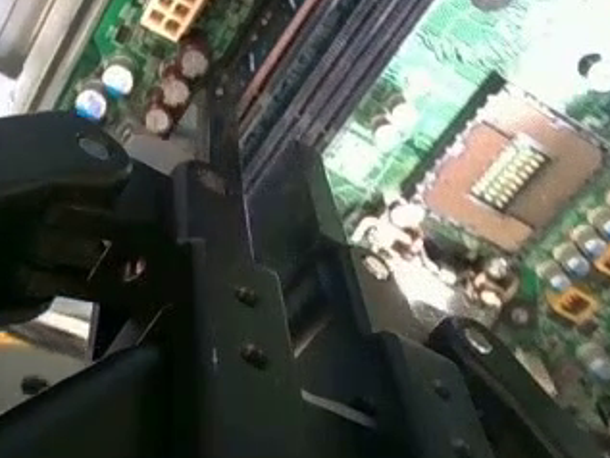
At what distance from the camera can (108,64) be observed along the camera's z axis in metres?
0.182

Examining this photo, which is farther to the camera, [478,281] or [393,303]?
[478,281]

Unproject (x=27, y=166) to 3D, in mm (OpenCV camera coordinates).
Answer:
(-36, -8, 95)

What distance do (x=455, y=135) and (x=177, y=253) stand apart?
12.5 cm

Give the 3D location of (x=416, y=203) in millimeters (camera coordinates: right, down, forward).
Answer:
(31, -8, 220)

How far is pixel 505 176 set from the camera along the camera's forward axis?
0.718ft

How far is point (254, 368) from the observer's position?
81 millimetres

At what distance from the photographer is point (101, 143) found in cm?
11.0

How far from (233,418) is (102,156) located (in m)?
0.050

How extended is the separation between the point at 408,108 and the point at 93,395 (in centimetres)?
14.1

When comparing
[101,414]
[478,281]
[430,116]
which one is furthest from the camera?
[478,281]

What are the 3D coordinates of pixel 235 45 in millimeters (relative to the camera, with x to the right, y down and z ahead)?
(-17, -45, 182)

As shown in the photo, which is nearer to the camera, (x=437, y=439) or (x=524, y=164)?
(x=437, y=439)

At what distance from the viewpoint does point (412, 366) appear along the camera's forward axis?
0.323 ft

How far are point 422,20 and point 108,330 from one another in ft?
0.395

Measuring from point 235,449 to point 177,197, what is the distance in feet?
0.177

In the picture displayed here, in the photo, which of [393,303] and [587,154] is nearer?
[393,303]

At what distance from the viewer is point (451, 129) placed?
0.210 m

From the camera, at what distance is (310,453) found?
75 millimetres

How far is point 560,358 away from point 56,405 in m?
0.215

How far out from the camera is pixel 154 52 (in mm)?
187

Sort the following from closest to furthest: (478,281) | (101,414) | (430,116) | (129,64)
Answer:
(101,414), (129,64), (430,116), (478,281)

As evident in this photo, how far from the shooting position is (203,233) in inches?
4.14
